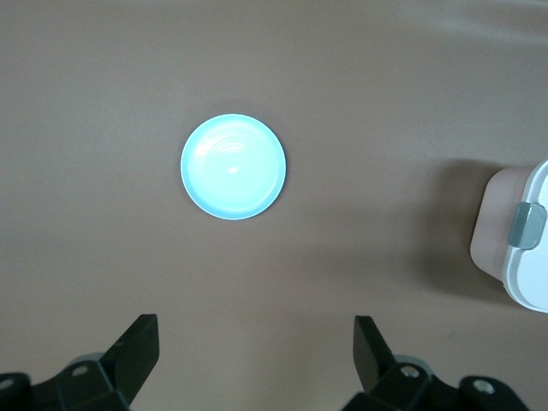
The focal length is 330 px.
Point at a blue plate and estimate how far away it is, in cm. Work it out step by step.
Position in the image: (233, 158)
Endpoints: (233, 114), (233, 219)
Span in the image = 219 - 114 = 105 px
Actual span: about 18.5 cm
Distance = focal length * actual span / span in the image = 330 * 18.5 / 105 = 58.1 cm
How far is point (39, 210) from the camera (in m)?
0.607
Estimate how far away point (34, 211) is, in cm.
60.7
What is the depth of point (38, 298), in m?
0.626
